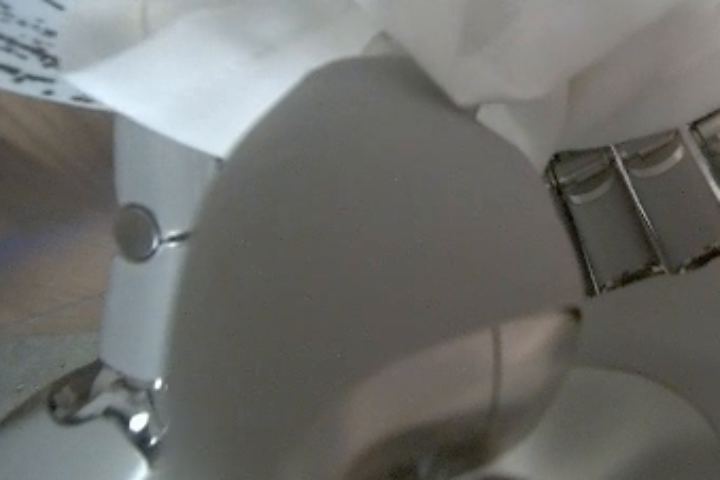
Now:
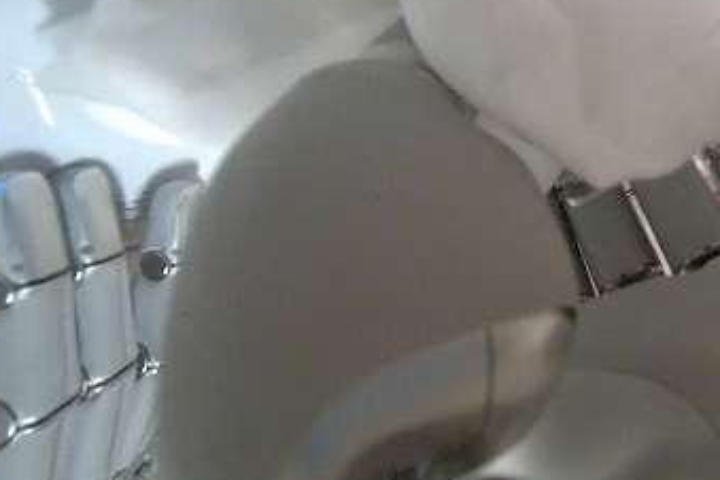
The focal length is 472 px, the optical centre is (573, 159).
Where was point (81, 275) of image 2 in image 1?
hidden
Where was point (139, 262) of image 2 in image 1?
hidden
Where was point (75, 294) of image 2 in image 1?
hidden
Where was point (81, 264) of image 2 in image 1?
hidden
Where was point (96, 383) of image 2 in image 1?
hidden
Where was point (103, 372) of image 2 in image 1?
hidden
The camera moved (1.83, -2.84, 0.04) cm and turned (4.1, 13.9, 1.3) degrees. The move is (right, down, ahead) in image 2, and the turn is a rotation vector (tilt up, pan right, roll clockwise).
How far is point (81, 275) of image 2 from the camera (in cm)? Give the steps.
In image 1: hidden, so can't triangulate
Estimated depth: about 13.5 cm
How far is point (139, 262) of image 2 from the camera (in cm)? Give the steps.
In image 1: hidden, so can't triangulate
Estimated depth: about 15.0 cm
